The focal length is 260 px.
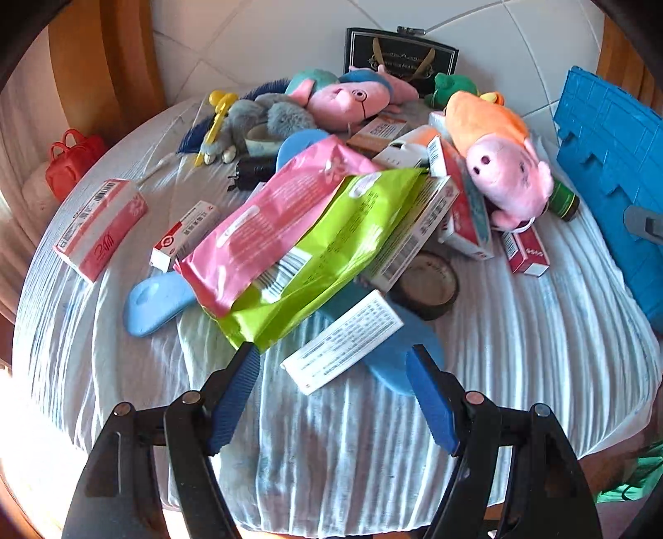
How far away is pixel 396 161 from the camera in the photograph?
0.19 m

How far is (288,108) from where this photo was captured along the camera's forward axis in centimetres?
25.8

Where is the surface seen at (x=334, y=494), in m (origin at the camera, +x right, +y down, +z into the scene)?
(0.002, 0.122, 0.105)

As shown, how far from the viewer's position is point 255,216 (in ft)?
0.53

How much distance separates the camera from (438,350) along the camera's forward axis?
15.3 cm

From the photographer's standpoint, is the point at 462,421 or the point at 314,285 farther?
the point at 314,285

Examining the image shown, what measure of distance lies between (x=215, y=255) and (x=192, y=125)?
403 mm

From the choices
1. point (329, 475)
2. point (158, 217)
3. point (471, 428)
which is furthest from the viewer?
point (158, 217)

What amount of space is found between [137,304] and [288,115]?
25.7cm

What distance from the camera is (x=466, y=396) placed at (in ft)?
0.23

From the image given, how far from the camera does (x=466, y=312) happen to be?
176mm

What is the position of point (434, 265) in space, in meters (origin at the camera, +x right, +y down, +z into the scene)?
(0.080, -0.009, 0.186)

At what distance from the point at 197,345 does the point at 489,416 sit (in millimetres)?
167

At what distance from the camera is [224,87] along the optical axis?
54.1cm

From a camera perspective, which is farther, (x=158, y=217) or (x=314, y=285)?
(x=158, y=217)

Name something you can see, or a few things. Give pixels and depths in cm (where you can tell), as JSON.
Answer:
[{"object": "red bag", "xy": [72, 162]}, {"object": "tape roll", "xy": [427, 285], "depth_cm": 18.3}, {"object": "green packet", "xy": [331, 253], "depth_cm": 14.8}, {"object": "white printed box", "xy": [343, 341], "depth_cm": 13.8}, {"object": "pale striped cloth", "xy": [352, 447], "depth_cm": 12.4}, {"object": "pink packet", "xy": [269, 219], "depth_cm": 16.0}]

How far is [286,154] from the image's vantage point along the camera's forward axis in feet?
0.67
